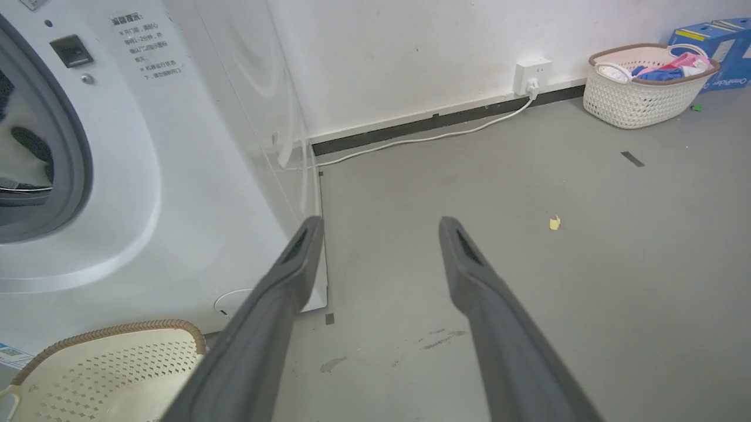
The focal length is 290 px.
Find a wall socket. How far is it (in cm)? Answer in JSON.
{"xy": [535, 66], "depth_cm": 80.7}
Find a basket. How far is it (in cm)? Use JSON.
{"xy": [635, 103], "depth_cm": 74.8}
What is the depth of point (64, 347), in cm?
40.0
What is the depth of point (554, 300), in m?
0.502
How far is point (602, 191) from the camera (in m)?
0.655
